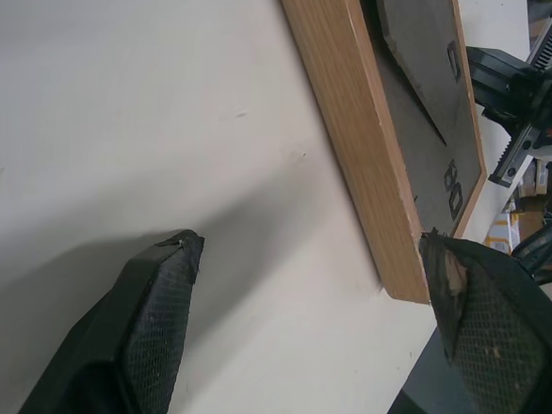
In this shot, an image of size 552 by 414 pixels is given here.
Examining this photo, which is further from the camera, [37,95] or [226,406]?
[226,406]

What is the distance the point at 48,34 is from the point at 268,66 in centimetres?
7.0

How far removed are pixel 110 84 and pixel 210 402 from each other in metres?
0.09

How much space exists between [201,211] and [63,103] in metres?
0.04

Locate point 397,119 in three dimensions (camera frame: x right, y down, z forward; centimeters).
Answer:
(5.3, -3.8, 16.1)

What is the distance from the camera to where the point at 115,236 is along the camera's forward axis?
9.3cm

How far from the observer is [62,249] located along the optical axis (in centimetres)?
8.4

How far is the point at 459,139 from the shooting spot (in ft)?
0.74

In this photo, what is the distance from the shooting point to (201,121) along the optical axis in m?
0.11

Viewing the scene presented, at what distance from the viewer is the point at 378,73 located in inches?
5.35

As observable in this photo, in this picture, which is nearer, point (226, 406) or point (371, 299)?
point (226, 406)

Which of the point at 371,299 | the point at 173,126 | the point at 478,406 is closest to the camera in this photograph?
the point at 478,406

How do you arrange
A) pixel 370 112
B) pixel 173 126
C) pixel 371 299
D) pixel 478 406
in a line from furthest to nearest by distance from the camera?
pixel 371 299
pixel 370 112
pixel 173 126
pixel 478 406

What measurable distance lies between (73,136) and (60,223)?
0.066 feet

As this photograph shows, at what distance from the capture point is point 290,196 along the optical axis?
0.14 m

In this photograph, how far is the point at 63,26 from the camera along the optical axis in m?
0.08

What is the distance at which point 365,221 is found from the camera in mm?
167

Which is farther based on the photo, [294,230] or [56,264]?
[294,230]

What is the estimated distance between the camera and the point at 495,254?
0.08 meters

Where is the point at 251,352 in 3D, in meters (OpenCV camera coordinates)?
(-0.008, 0.049, 0.124)

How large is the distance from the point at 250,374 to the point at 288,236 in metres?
0.05

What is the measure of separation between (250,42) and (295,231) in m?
0.07

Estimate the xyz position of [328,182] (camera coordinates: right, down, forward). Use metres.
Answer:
(0.022, -0.011, 0.159)
